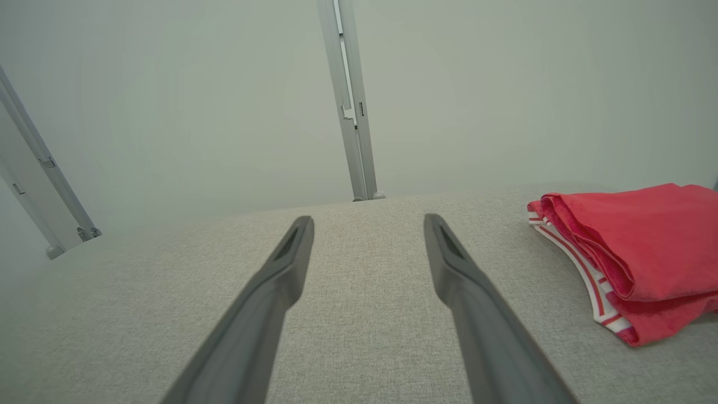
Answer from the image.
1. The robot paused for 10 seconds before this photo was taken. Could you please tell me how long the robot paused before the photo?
10 seconds
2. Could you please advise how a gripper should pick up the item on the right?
Pinch several layers together and lift gently so that it stays folded.
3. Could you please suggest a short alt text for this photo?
Folded red cloth beside open gripper
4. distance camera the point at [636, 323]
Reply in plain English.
The z-distance from the camera to the point at [636, 323] is 20 centimeters.
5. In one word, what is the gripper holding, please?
Nothing
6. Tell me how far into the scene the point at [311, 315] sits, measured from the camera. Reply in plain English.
Measured from the camera, the point at [311, 315] is 27 centimeters away.
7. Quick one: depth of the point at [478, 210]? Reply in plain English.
Along the camera's viewing axis, the point at [478, 210] is 40 centimeters out.
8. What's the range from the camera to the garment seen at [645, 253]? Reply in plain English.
The photo places the garment seen at [645, 253] at a depth of 21 centimeters.
